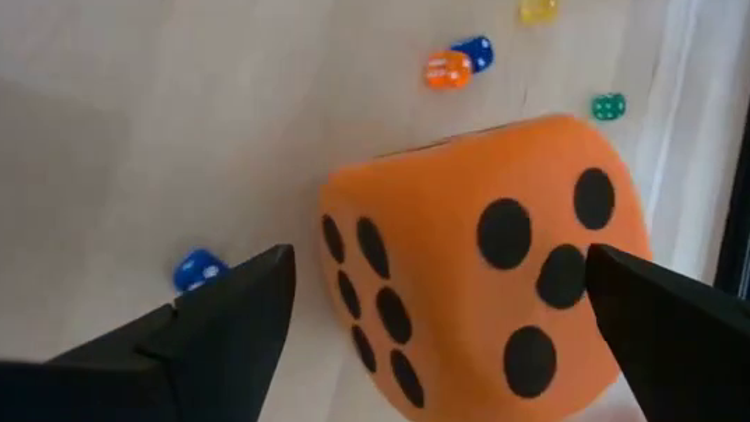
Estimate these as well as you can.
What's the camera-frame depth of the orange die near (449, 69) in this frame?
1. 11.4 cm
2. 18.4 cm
2
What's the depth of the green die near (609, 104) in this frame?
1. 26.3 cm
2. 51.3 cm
1
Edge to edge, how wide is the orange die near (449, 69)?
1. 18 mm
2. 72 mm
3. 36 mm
1
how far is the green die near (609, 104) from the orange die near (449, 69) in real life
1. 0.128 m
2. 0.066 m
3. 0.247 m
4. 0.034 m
1
